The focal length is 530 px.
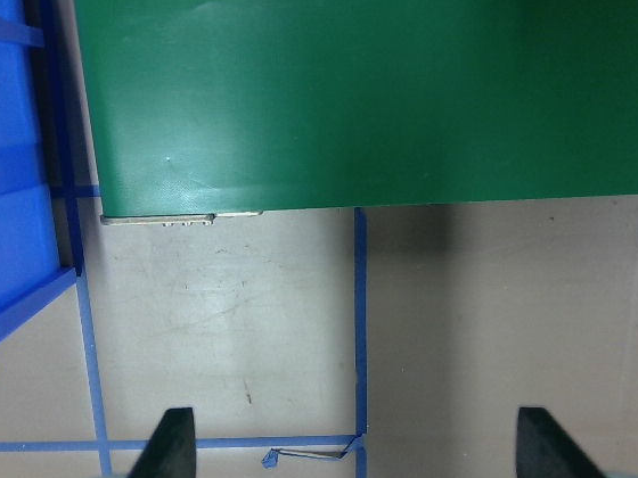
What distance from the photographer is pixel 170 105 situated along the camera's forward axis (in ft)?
1.195

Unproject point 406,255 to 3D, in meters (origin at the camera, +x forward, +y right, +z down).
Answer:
(0.457, 0.075, 0.014)

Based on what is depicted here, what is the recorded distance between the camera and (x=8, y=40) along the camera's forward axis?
0.370 m

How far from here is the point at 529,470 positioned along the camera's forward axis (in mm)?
134

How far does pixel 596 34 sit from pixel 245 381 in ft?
1.291

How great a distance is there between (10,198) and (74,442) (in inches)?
9.88

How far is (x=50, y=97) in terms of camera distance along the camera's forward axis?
42.2cm

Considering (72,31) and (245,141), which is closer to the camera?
(245,141)

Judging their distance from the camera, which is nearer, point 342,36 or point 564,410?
point 342,36

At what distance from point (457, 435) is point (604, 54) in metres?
0.349

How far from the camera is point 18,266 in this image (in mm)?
391

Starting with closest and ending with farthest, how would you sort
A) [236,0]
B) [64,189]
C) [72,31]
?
1. [236,0]
2. [72,31]
3. [64,189]

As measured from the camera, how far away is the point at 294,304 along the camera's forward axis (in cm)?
46.9

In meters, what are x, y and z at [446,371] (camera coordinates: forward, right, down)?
(0.485, 0.115, 0.121)

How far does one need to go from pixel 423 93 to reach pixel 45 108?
29.7cm

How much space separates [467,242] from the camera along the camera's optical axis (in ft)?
1.488

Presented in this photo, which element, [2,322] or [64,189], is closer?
[2,322]

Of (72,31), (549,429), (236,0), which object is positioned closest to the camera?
(549,429)

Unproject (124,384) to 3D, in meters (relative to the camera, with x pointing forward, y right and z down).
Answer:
(0.490, -0.177, 0.132)

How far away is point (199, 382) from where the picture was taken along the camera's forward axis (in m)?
0.489

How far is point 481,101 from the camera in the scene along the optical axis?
0.363 m

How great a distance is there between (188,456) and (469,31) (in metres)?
0.321

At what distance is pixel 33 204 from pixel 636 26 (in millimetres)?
455
